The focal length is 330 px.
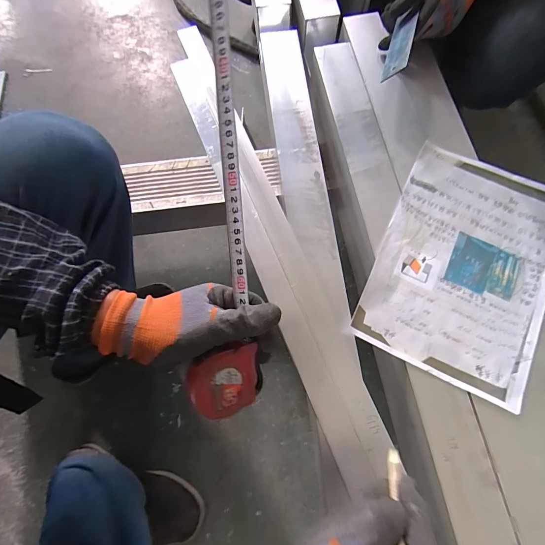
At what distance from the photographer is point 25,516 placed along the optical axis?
25.22 inches

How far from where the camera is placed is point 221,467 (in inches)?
25.65

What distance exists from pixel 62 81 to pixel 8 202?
89.2 cm

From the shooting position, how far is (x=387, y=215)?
0.438 meters

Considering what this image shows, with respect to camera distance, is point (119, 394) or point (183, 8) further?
point (183, 8)

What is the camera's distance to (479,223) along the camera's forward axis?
43.7 cm

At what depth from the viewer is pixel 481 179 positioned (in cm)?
45.4

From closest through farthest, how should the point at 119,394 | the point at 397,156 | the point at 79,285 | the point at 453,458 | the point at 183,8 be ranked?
the point at 79,285 → the point at 453,458 → the point at 397,156 → the point at 119,394 → the point at 183,8

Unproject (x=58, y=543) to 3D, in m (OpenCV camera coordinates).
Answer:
(-0.275, 0.348, 0.443)

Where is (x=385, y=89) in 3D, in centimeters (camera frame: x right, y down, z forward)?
(17.4, -28.1, 49.3)

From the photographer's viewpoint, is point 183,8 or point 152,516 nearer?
point 152,516

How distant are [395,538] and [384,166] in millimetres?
407

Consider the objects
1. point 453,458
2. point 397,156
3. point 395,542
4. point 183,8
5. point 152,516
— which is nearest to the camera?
point 395,542

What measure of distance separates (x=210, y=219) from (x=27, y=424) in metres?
0.553

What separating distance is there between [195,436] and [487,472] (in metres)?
0.498

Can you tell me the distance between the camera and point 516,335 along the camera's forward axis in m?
0.399

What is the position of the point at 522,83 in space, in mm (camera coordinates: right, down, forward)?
(381, -288, 489)

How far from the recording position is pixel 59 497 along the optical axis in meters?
0.526

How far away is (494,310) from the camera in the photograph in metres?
0.408

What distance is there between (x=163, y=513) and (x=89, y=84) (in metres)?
1.066

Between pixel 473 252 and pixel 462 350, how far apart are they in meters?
0.127

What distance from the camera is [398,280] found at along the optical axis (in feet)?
1.362
